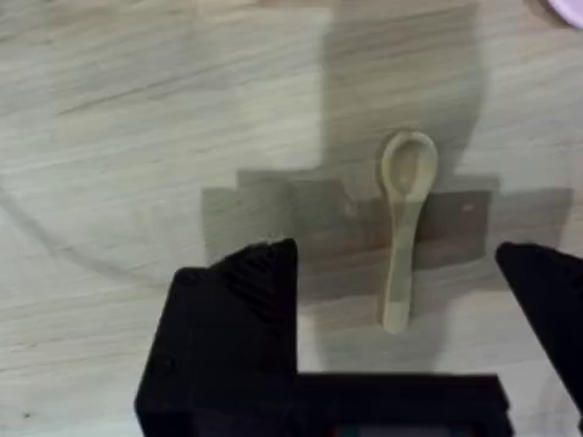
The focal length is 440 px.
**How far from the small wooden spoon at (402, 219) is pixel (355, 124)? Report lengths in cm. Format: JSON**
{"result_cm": 5.4}

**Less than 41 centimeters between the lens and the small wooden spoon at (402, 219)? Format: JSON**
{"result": true}

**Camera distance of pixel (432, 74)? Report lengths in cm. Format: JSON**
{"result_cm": 18.9}

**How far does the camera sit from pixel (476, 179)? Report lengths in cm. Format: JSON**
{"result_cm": 21.0}

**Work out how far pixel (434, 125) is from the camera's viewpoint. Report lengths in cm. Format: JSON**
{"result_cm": 19.9}

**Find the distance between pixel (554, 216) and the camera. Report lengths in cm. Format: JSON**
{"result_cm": 21.9}

